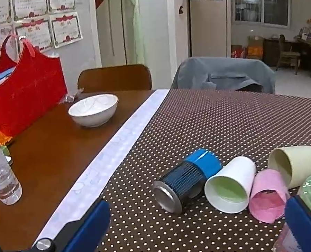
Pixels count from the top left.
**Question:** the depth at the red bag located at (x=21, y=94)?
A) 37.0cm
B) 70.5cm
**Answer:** B

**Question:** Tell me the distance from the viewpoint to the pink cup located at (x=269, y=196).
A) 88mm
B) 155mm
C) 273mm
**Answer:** C

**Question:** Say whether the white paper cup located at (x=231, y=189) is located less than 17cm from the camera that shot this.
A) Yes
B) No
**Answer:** B

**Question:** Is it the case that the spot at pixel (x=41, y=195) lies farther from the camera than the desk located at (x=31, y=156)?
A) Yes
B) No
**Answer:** B

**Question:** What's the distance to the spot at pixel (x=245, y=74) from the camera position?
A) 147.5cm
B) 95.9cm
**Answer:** B

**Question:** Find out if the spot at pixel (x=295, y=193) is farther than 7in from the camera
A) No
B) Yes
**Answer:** B

